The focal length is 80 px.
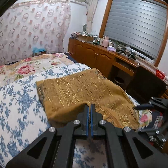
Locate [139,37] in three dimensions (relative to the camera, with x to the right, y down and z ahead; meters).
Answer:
(1.059, -0.934, 1.082)

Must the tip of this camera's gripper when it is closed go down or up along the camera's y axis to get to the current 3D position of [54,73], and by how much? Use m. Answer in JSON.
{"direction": "up", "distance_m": 0.091}

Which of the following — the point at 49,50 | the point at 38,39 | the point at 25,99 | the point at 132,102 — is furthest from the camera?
the point at 49,50

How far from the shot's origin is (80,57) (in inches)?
74.45

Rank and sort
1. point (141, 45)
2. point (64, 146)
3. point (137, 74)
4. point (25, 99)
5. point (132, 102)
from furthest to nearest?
point (141, 45), point (137, 74), point (132, 102), point (25, 99), point (64, 146)

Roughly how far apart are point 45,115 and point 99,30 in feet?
6.939

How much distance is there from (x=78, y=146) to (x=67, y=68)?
0.399 m

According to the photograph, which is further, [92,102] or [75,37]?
[75,37]

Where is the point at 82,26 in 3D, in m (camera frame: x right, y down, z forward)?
(-0.070, -1.778, 1.982)

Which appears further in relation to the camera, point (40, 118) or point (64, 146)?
point (40, 118)

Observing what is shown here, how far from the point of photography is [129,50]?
1.346 metres

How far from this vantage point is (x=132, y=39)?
4.005 feet

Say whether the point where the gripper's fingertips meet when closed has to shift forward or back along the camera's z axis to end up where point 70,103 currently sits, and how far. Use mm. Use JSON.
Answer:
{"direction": "forward", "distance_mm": 118}

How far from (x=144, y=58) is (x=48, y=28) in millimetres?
2256

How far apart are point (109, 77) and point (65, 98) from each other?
133.3 centimetres

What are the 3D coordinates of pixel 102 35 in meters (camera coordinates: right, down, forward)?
(0.440, -1.227, 1.714)

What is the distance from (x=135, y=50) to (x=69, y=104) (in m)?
1.675

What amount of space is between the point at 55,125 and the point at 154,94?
0.989 metres

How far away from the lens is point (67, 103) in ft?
0.803

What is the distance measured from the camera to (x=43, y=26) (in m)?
1.344

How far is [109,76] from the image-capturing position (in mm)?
1448

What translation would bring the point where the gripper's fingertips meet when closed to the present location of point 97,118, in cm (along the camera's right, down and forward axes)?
(0.6, 0.5, -3.9)

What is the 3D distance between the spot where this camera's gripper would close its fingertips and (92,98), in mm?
153

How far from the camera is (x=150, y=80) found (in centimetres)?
62.8

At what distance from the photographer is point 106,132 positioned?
0.063 m

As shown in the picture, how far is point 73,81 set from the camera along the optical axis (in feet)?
1.115

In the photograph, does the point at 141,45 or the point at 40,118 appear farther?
the point at 141,45
